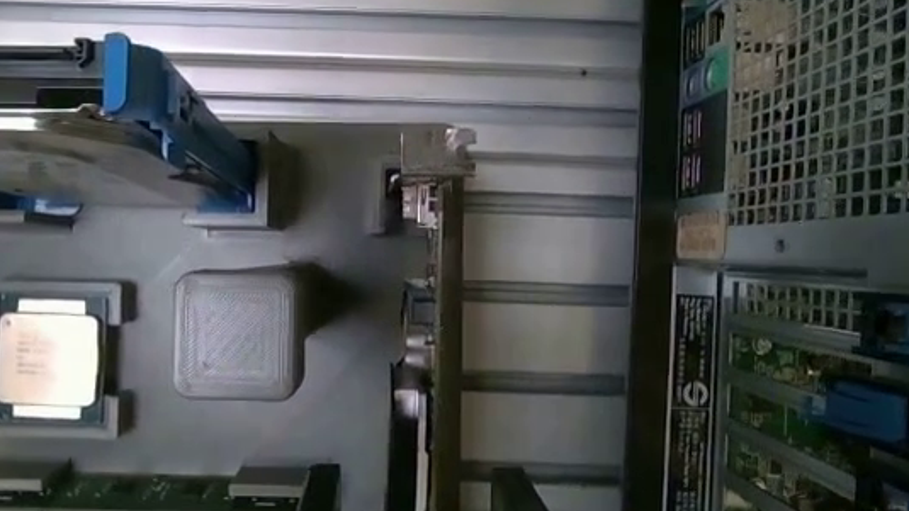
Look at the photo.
Seen from the camera, which is farther off, the ribbed grey block seen at (237, 333) or the grey holder tray seen at (148, 255)?
Probably the grey holder tray.
Seen from the camera, which is farther off, the square chip seen at (50, 357) or the gpu seen at (412, 396)?
Probably the square chip.
check: width of the ribbed grey block seen at (237, 333) < 2 inches?
Yes.
